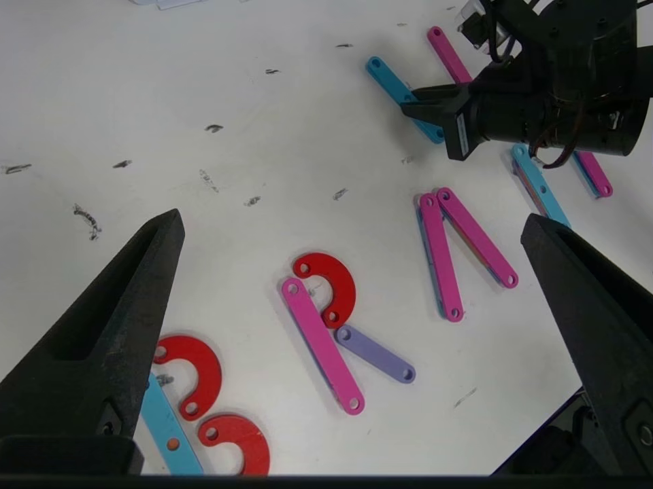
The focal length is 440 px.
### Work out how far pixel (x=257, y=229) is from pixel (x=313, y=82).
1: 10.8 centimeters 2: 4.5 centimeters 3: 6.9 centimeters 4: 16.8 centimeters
4

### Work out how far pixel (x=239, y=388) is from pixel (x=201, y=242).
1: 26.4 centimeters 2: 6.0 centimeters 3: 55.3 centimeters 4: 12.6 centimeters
4

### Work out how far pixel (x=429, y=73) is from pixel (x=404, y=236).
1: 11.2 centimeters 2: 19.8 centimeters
2

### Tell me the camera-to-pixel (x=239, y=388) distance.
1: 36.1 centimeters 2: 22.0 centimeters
1

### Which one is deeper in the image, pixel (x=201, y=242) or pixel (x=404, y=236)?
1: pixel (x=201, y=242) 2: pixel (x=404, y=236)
2

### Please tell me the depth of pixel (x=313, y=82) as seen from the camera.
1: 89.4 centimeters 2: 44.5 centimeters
2

